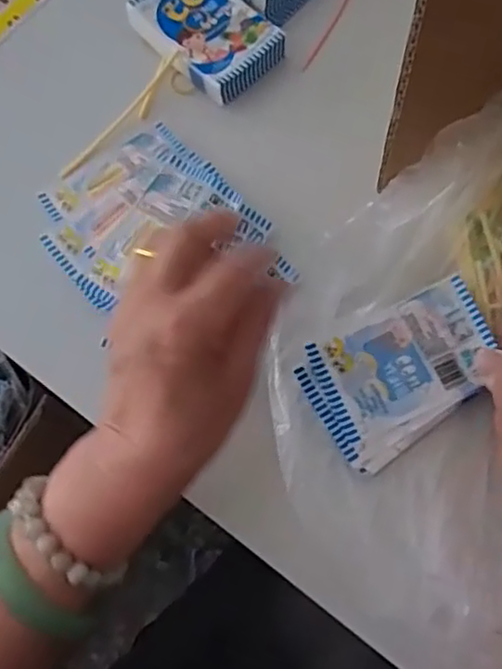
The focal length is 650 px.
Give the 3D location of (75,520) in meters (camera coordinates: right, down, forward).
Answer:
(-0.082, 0.086, 0.315)

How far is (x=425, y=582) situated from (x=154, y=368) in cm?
18.0

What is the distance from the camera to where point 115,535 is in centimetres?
31.7

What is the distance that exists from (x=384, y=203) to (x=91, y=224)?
0.198 meters

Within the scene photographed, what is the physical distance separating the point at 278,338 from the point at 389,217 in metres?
0.099

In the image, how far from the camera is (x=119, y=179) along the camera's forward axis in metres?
0.458

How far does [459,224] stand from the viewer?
405 mm

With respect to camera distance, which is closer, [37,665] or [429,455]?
[37,665]

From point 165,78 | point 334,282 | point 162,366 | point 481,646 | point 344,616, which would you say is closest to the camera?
point 162,366

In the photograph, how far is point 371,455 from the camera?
0.379 meters

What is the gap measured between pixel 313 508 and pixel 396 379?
0.090m

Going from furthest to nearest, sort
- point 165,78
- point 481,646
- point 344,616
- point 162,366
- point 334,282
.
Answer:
point 165,78
point 334,282
point 344,616
point 481,646
point 162,366

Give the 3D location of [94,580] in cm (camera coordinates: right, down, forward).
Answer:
(-7.3, 11.5, 31.5)

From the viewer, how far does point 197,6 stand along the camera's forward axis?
0.487 metres

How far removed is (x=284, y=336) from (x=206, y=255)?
0.351 ft

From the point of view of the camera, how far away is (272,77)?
0.492m

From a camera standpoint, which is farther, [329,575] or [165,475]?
[329,575]

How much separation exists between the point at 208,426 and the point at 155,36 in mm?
322

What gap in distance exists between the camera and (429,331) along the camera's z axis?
15.41 inches

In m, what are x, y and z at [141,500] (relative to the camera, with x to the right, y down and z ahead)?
(-0.051, 0.078, 0.316)

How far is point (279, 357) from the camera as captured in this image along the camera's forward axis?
0.400 metres

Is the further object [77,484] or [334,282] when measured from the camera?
[334,282]

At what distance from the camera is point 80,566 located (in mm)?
312
